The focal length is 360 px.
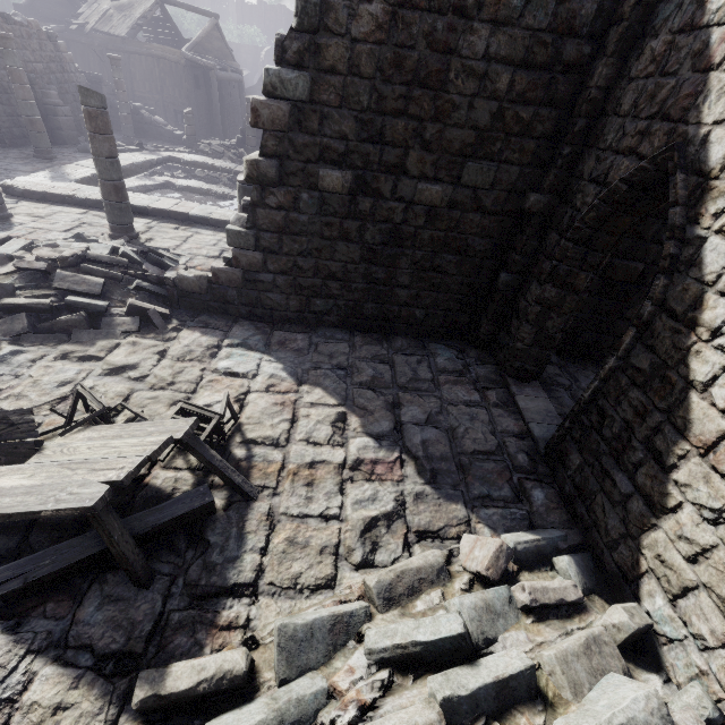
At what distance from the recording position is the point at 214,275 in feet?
24.0

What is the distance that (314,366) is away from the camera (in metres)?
6.91

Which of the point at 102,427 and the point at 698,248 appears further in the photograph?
the point at 102,427

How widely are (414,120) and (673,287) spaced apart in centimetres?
441

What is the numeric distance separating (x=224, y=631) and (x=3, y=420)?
3502mm

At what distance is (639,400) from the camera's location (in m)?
4.17

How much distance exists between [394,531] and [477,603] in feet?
4.28

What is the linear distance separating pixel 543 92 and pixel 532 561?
6637 millimetres

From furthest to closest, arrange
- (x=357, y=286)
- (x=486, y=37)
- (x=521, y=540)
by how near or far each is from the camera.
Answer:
(x=357, y=286) → (x=486, y=37) → (x=521, y=540)

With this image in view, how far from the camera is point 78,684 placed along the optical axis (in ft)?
9.93

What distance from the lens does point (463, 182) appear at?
6.29 m

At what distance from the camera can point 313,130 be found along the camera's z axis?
593 centimetres

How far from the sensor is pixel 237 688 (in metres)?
2.98

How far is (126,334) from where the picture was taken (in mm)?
6770

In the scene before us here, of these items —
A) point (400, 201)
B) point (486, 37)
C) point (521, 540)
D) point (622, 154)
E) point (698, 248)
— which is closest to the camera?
point (698, 248)

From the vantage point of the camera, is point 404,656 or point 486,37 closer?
point 404,656

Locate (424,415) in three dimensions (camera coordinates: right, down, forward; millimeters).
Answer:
(1061, 905, 6230)

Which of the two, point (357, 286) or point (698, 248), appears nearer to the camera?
point (698, 248)

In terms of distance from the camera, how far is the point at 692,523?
3402mm

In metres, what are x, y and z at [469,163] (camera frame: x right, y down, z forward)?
(1.81, -3.35, 6.12)

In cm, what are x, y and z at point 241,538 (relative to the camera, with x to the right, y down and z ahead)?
(-139, 203, 418)

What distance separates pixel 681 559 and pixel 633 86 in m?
5.71

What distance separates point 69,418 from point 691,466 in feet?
23.8
